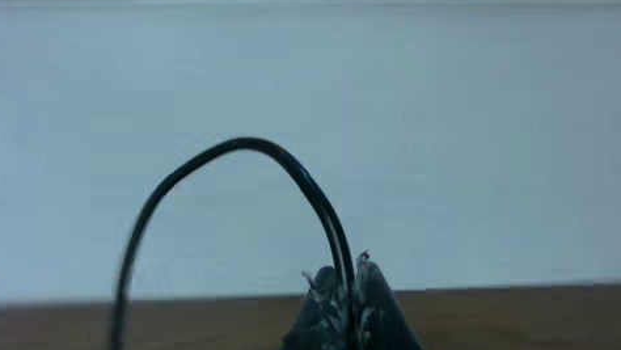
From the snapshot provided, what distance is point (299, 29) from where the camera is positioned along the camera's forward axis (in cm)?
42.0

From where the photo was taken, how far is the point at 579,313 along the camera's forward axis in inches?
20.42

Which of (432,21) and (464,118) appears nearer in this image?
(432,21)

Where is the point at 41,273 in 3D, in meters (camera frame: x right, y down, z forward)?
(-0.318, 0.116, 0.527)

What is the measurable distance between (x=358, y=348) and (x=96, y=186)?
1.584ft

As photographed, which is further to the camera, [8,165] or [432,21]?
[8,165]

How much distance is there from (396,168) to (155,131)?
0.872ft

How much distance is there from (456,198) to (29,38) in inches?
18.94

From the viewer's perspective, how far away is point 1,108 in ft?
1.47

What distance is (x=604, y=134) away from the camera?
0.47m

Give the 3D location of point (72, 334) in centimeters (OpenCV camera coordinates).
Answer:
(-27.3, 18.4, 51.4)

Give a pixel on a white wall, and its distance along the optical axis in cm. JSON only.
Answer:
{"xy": [514, 119], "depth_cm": 46.0}

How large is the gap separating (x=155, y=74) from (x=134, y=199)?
0.481 feet

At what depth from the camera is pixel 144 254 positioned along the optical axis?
52.0cm

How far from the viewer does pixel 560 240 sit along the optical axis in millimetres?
528

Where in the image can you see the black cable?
(249, 143)

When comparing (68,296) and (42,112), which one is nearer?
(42,112)

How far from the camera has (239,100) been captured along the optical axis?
447 mm

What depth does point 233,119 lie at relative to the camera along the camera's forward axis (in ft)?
1.49
